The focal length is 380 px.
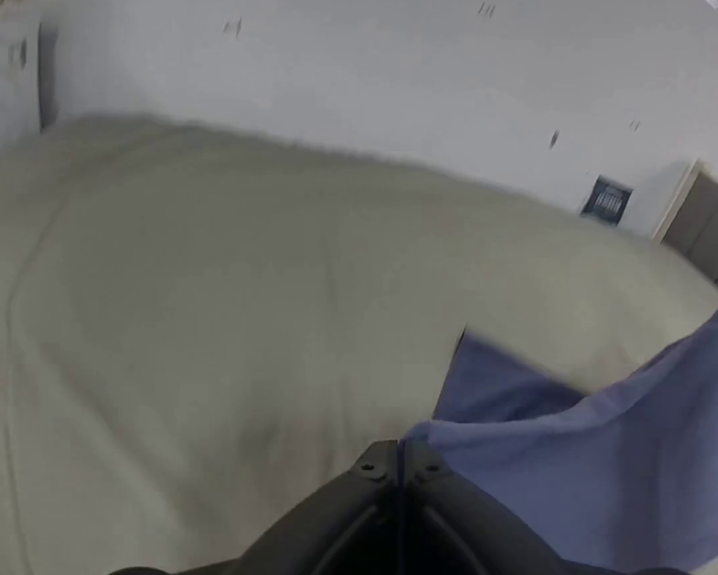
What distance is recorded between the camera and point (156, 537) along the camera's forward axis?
228mm

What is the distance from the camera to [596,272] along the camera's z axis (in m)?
0.72

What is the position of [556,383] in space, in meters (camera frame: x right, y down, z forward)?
(0.253, 0.127, 0.435)

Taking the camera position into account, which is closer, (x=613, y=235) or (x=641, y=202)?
(x=613, y=235)

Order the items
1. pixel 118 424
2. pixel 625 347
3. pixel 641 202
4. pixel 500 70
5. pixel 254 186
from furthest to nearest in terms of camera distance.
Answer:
pixel 641 202
pixel 500 70
pixel 254 186
pixel 625 347
pixel 118 424

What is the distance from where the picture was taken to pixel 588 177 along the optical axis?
3.492 feet

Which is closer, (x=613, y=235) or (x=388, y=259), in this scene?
(x=388, y=259)

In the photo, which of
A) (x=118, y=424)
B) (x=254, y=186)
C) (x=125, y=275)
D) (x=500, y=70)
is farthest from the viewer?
(x=500, y=70)

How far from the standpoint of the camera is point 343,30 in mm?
835

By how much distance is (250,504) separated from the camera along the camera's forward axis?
272 mm

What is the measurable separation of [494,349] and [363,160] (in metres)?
0.62

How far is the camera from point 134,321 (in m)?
0.38

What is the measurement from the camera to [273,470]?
11.78 inches

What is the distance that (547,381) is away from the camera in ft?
1.42

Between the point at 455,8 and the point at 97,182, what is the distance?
3.026 feet

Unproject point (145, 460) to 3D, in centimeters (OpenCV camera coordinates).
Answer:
(-18.7, 14.7, 27.4)

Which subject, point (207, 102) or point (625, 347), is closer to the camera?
point (625, 347)

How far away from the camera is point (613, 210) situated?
1128 millimetres

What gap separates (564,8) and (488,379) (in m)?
1.02

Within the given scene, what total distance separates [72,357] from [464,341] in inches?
18.14

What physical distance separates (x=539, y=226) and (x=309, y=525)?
918 mm

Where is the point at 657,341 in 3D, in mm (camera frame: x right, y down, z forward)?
(564, 108, 563)

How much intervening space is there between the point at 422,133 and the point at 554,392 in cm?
82.4
